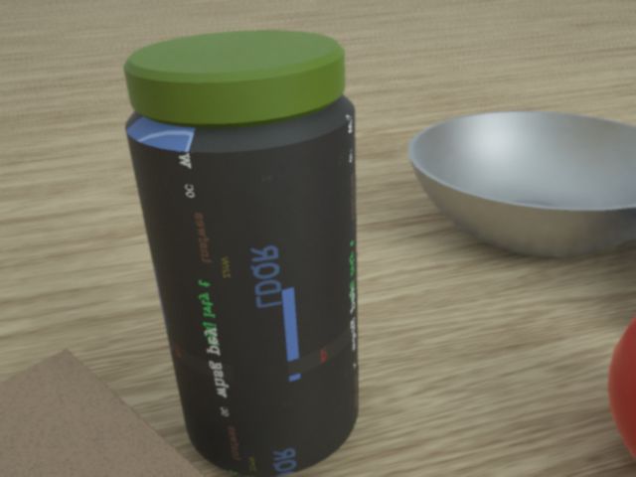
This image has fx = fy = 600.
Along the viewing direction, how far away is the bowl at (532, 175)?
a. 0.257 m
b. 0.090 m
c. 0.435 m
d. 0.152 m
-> c. 0.435 m
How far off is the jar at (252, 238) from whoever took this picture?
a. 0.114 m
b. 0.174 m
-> b. 0.174 m
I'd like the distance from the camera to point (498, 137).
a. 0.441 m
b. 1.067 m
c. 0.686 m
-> a. 0.441 m
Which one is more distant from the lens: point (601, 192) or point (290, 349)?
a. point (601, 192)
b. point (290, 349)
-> a. point (601, 192)
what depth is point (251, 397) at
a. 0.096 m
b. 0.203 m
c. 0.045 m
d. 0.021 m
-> b. 0.203 m
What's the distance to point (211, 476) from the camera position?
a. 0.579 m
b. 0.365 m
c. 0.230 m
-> c. 0.230 m
